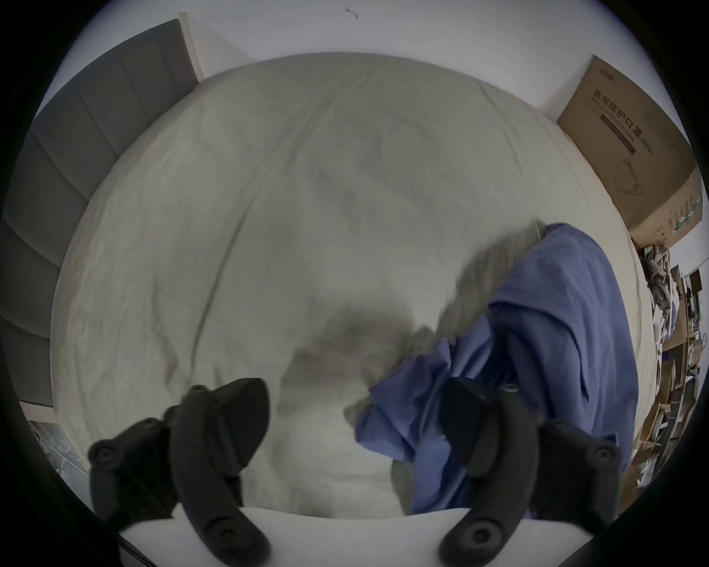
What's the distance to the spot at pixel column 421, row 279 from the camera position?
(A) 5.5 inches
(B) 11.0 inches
A
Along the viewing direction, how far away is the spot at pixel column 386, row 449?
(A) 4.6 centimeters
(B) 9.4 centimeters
B
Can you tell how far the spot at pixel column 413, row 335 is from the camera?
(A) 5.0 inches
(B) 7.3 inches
A
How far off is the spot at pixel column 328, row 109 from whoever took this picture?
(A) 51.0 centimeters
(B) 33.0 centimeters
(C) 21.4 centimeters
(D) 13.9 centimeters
C
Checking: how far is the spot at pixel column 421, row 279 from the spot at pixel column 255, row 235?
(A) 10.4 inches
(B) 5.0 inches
B
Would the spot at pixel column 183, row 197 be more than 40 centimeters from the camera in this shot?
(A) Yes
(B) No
B
